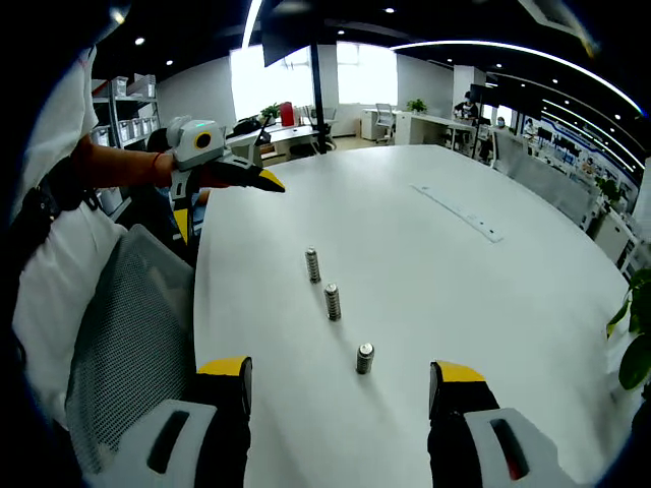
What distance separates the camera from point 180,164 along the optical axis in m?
0.225

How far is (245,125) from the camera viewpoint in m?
2.115

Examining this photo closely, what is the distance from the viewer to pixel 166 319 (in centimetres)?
24.2

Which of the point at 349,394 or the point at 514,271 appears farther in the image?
the point at 514,271

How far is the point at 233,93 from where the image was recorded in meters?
2.728

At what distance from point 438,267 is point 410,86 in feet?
18.439

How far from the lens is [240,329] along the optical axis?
0.858ft

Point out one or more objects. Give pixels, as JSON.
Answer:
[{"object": "mesh chair", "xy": [122, 336]}]

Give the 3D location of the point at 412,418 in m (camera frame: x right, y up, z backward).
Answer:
(0.081, -0.165, -0.170)

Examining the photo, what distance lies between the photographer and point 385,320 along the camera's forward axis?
10.40 inches

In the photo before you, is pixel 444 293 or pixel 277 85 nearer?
pixel 444 293

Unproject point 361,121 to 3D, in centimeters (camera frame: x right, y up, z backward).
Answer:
(60.7, 310.8, -409.1)

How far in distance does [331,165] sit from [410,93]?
5.171m

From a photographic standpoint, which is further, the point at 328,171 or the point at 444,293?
the point at 328,171

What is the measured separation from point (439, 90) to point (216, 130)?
6369 mm

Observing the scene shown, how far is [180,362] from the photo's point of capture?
221mm

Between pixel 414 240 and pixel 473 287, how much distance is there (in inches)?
5.53

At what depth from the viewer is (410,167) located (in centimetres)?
68.9
